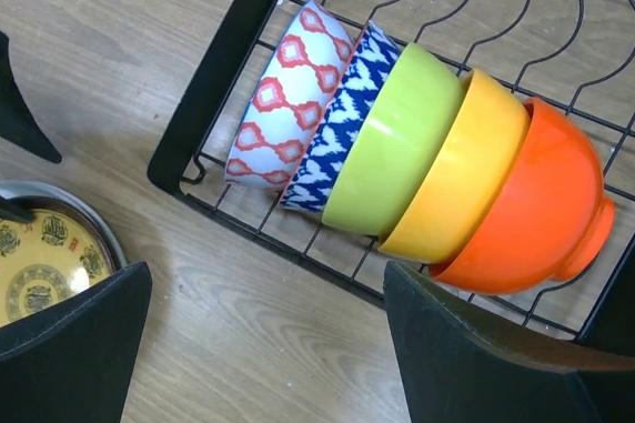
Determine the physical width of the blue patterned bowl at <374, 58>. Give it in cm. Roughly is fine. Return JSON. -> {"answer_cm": 2}
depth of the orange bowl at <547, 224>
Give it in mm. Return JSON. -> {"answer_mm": 196}
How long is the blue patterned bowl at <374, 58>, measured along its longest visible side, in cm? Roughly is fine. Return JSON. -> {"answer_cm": 10}
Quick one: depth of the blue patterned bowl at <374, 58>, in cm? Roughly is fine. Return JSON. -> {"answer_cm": 21}
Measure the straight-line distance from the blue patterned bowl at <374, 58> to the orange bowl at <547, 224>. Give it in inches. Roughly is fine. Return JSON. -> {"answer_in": 4}
